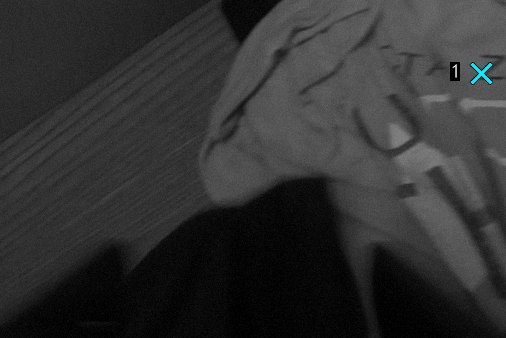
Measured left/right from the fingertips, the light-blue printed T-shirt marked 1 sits 109 millimeters right.
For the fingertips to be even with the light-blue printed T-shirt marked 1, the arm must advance 111 millimeters.
